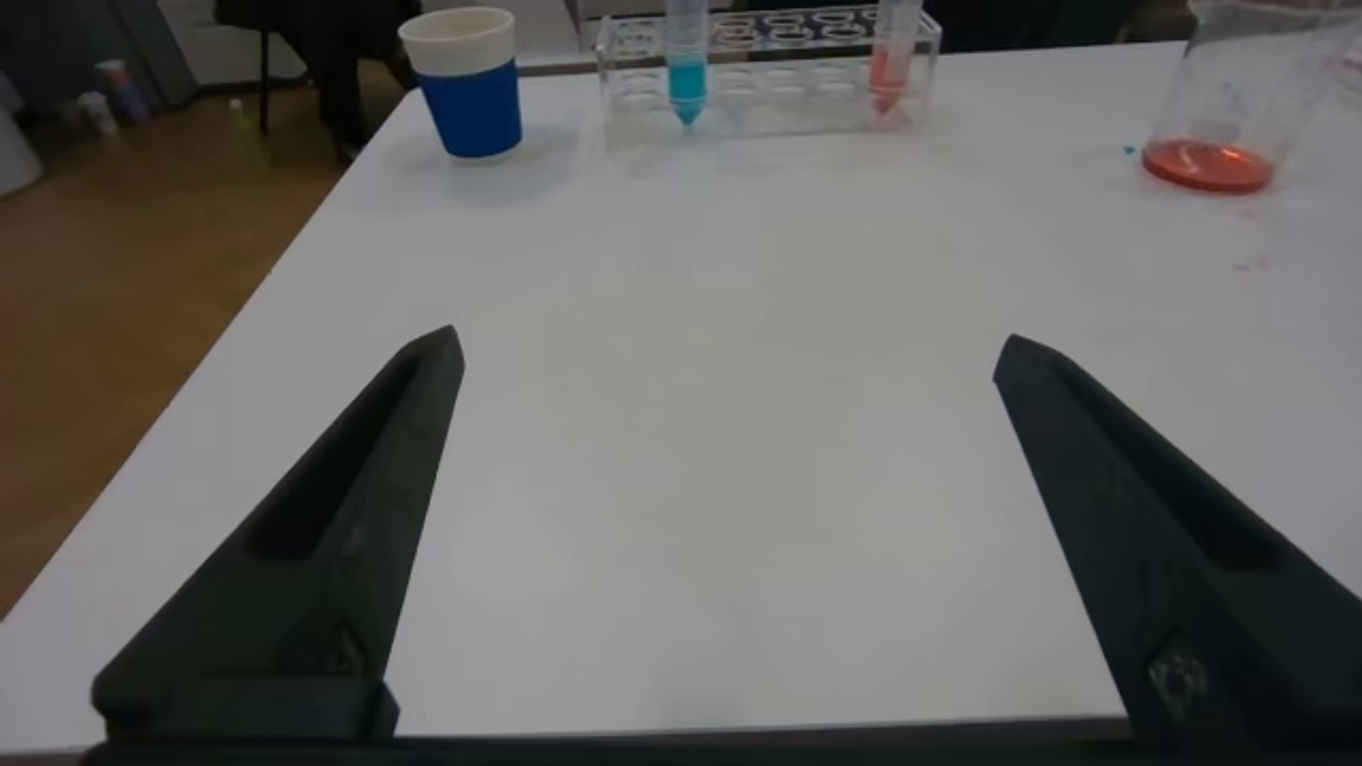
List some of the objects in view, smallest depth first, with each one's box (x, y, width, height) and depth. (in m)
1. clear plastic beaker: [1143, 0, 219, 194], 0.378 m
2. blue and white cup: [398, 6, 126, 151], 0.448 m
3. tube with red liquid: [870, 0, 54, 117], 0.480 m
4. tube with blue liquid: [666, 0, 43, 132], 0.496 m

